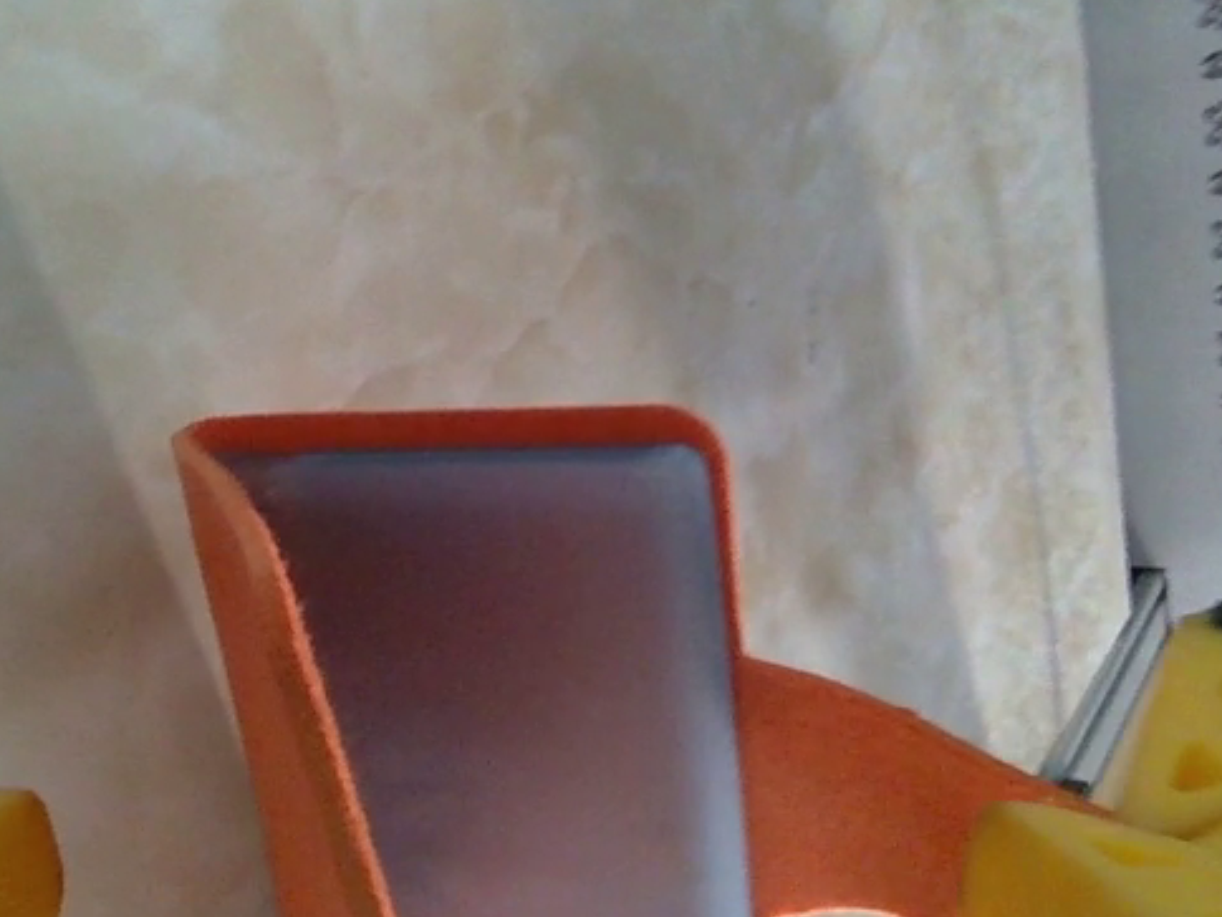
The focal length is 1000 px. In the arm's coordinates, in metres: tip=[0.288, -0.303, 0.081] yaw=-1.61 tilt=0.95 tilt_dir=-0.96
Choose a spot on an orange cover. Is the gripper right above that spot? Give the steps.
Orange cover: pixel (862, 799)
Going straight down, the gripper lands at: (159, 748)
Error right in the image: about 0.038 m
Error up in the image: about 0.000 m
Image right, in the arm's axes = (cos(yaw), sin(yaw)) = (cos(-1.61), sin(-1.61)) = (-0.039, -0.999)
Image up, in the arm's axes = (-sin(yaw), cos(yaw)) = (0.999, -0.039)
Move = error right * image right + error up * image up = 0.038 * (-0.039, -0.999) + 0.000 * (0.999, -0.039) = (-0.001, -0.038) m
Goal = tip + move = (0.288, -0.303) + (-0.001, -0.038) = (0.287, -0.341) m
Length of the move = sqrt((-0.001)^2 + (-0.038)^2) = 0.038 m
Lined up (within 0.02 m)? 0.038 >= 0.02, so no
